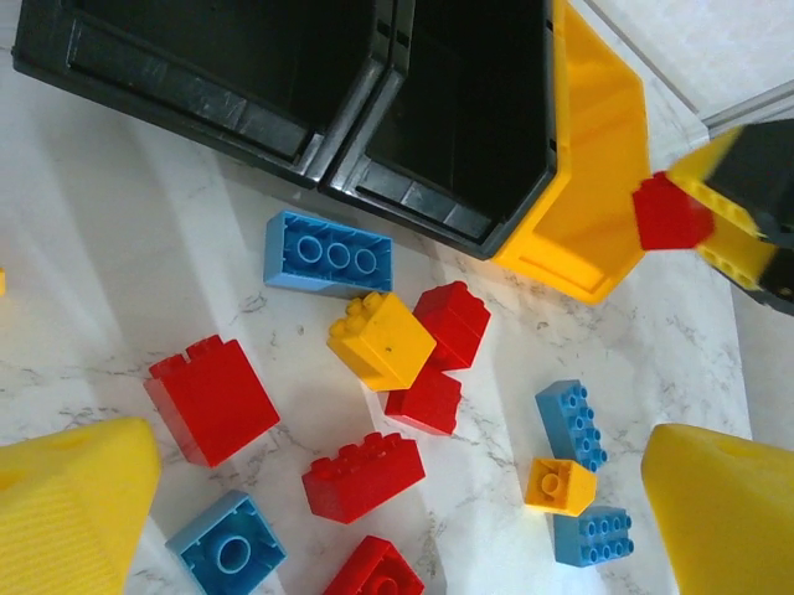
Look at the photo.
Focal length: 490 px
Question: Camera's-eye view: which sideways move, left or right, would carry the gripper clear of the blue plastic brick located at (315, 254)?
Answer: right

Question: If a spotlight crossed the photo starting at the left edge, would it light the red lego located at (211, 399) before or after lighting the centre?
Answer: before

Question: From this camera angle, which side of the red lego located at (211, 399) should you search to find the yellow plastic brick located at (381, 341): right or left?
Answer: right

